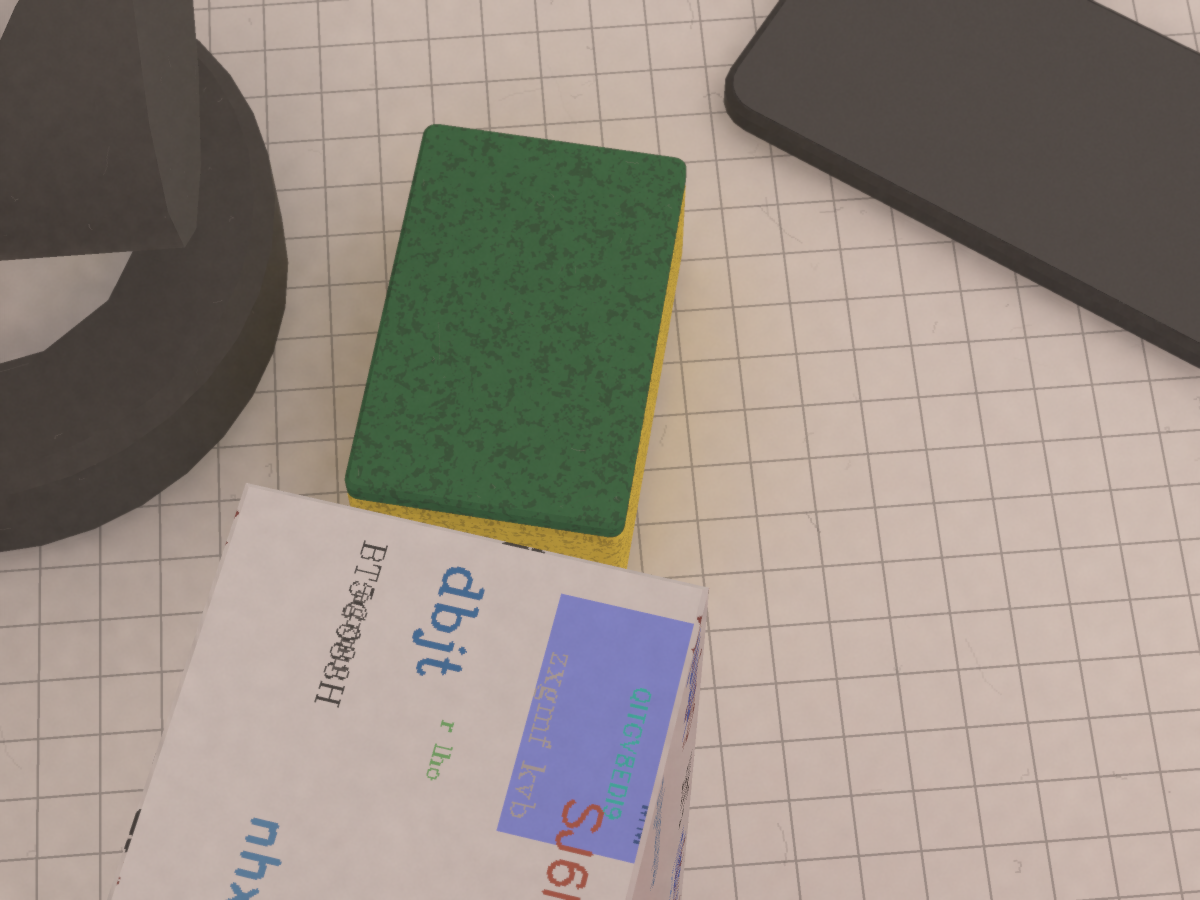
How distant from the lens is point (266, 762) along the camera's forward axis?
37.2 cm

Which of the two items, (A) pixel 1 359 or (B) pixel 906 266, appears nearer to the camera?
(A) pixel 1 359

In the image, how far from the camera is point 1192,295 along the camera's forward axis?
0.595 metres

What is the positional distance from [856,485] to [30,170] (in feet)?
0.654

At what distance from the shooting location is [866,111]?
0.615 metres

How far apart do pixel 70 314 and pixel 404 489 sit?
80mm

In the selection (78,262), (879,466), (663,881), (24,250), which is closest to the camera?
(663,881)

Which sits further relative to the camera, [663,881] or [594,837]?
[663,881]

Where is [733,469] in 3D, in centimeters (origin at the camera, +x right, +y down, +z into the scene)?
(2.9, 0.4, 58.6)

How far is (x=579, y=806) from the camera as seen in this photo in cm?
36.9

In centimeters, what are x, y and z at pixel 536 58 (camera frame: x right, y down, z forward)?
(-1.5, -9.2, 63.1)

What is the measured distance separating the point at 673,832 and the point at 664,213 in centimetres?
17.3

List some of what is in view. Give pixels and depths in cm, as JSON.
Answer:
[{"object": "sponge", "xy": [522, 342], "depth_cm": 55.6}]

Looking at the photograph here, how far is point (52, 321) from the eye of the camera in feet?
1.816

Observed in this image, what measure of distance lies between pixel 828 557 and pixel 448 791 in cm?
22.0

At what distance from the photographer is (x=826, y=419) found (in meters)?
0.591

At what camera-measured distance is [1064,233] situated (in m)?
0.601

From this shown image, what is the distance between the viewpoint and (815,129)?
2.012 ft
